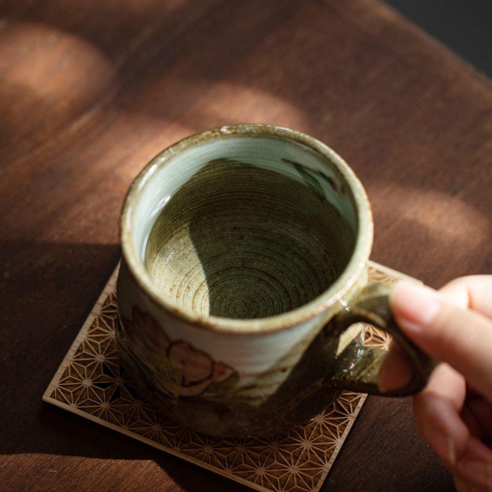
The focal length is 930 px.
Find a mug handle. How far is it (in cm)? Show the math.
Location: (374, 356)
Opposite edges: (357, 295), (391, 395)
Size in pixels = sqrt((391 - 357)**2 + (395 - 295)**2) = 106 px
Physical size ~ 3.5 cm
Distance = focal length * physical size / size in pixels = 930 * 3.5 / 106 = 30.7 cm
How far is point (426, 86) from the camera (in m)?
0.484
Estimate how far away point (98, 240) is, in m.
0.423
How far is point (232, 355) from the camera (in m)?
0.298
